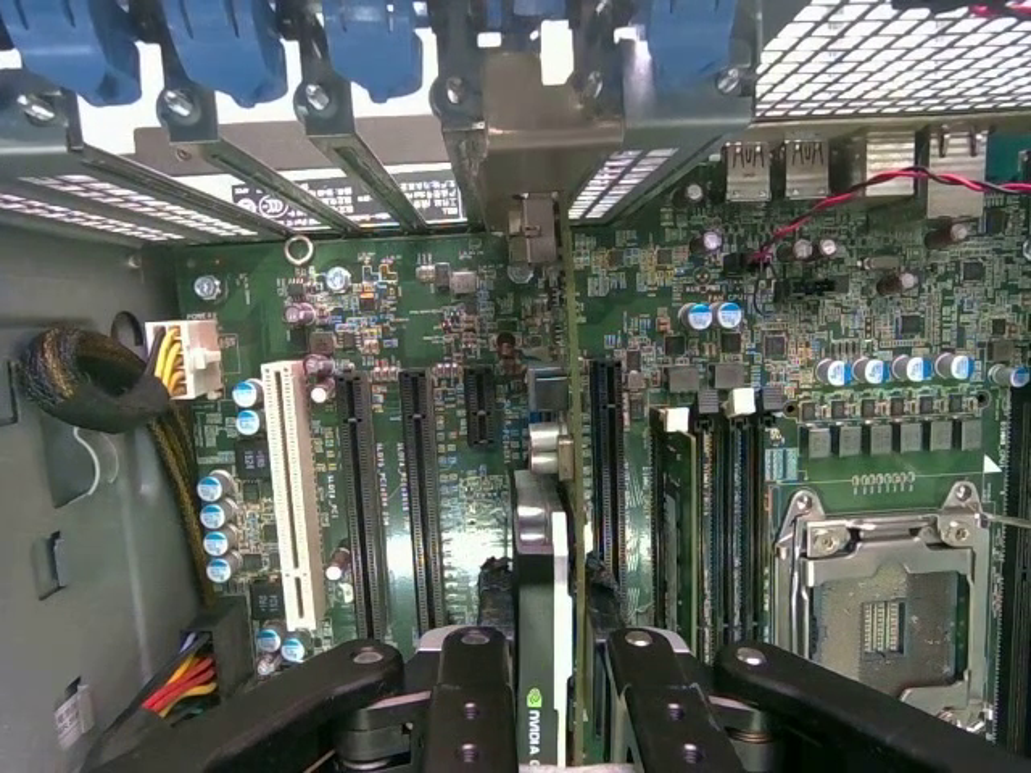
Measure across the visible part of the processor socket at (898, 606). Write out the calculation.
Real size: about 7.7 cm
Endpoints: (774, 606), (988, 606)
Size in the image = 988 - 774 = 214 px
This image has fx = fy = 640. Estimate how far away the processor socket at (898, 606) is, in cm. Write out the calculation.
Depth = focal length * real size / size in the image = 640 * 7.7 / 214 = 23.0 cm
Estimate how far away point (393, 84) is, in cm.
8.7
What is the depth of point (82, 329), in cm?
16.6
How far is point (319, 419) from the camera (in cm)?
20.7
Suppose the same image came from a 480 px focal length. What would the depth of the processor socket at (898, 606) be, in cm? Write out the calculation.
Depth = focal length * real size / size in the image = 480 * 7.7 / 214 = 17.3 cm
